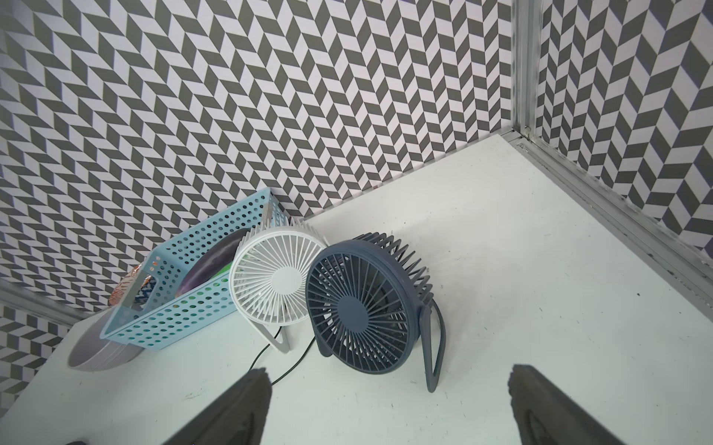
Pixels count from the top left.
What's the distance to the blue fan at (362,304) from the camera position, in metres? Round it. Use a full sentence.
The distance between the lens and the blue fan at (362,304) is 0.23 m.
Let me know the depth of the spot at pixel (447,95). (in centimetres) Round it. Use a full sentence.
The camera is separated from the spot at pixel (447,95) by 47 cm.
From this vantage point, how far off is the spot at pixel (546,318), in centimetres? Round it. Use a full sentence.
The z-distance from the camera to the spot at pixel (546,318) is 27 cm.
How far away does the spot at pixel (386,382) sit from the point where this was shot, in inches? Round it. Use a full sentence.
The range from the camera to the spot at pixel (386,382) is 11 in.
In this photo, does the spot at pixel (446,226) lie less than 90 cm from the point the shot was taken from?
Yes.
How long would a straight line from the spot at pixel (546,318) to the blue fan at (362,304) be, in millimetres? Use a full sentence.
The real-world distance between the spot at pixel (546,318) and the blue fan at (362,304) is approximately 199 mm.
